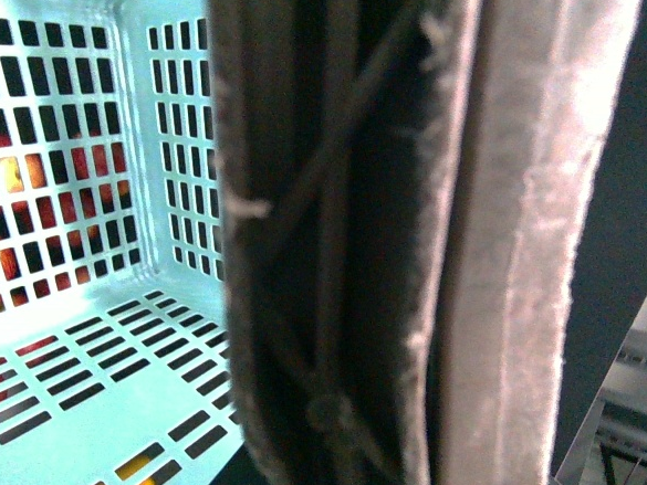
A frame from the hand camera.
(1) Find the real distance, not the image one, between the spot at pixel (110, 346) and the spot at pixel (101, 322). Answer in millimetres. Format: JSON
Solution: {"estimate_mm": 28}
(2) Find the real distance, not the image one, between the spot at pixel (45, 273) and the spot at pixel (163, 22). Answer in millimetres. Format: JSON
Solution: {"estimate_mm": 183}
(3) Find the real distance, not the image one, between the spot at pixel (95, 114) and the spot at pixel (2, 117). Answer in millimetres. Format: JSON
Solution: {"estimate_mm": 53}
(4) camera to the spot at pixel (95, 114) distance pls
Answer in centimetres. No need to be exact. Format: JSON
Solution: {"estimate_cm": 30}
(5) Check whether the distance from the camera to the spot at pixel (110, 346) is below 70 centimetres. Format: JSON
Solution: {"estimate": true}
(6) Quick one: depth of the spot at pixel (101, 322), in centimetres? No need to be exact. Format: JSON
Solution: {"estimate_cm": 31}
